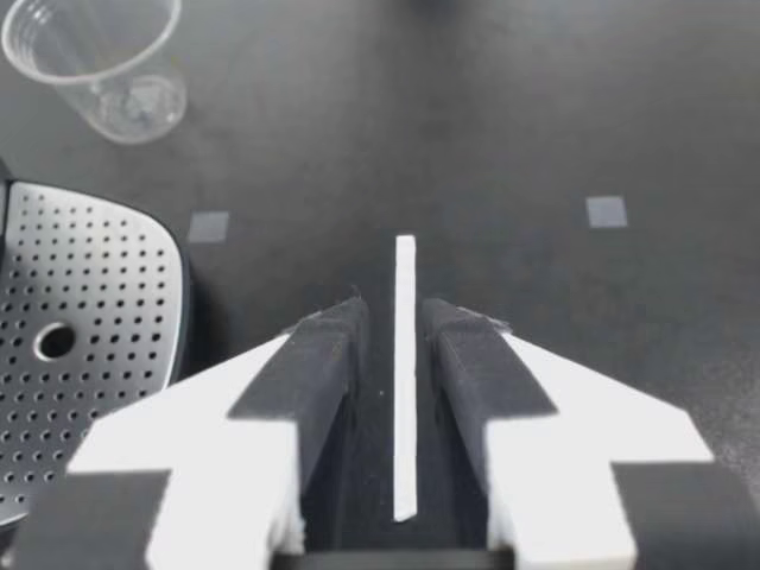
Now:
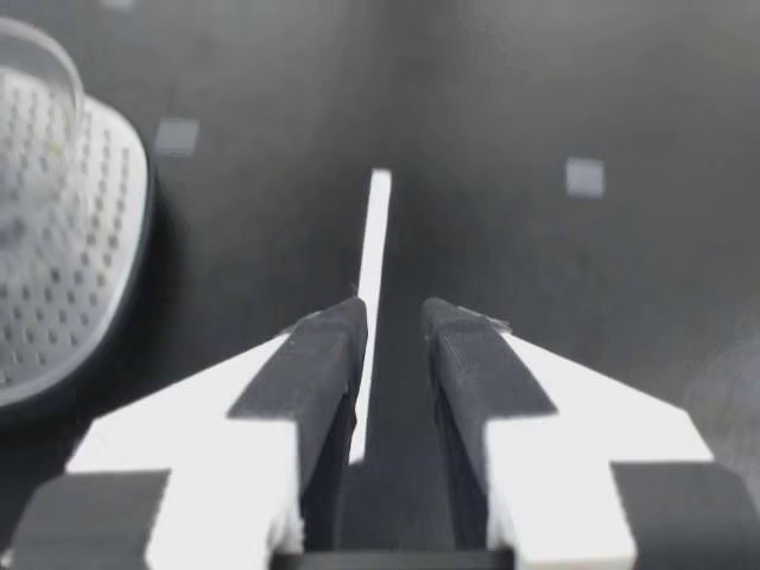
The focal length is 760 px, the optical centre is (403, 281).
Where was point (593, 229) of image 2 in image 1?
[620, 263]
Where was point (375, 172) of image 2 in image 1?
[400, 238]
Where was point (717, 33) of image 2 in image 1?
[722, 52]
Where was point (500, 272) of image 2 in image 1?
[532, 317]
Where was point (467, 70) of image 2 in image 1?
[477, 124]
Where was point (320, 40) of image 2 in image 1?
[333, 117]
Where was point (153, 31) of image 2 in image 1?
[178, 130]
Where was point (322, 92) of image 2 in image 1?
[340, 165]
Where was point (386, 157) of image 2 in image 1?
[408, 219]
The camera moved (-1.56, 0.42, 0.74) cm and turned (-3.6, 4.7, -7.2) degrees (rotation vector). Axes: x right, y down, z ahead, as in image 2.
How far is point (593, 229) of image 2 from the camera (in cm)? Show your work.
In image 1: (620, 263)
Lens distortion: small
Without the rotation = (620, 263) rotated by (3.6, -4.7, 7.2) degrees = (558, 239)
Shift in x = 558 − 593 = -35 px
Pixels from centre = 558 − 403 = 155 px
Depth = (focal length × move right − pixels from centre × move ahead) ÷ shift = (760 × (-1.56) − 155 × 0.74) ÷ (-35) = (-1185.6 − 114.7) ÷ (-35) = -1300.3 ÷ (-35) = 37.2 cm
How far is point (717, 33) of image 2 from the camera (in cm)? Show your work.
In image 1: (722, 52)
Lens distortion: small
Without the rotation = (722, 52) rotated by (3.6, -4.7, 7.2) degrees = (685, 45)
Shift in x = 685 − 717 = -32 px
Pixels from centre = 685 − 403 = 282 px
Depth = (focal length × move right − pixels from centre × move ahead) ÷ shift = (760 × (-1.56) − 282 × 0.74) ÷ (-32) = (-1185.6 − 208.68) ÷ (-32) = -1394.28 ÷ (-32) = 43.6 cm
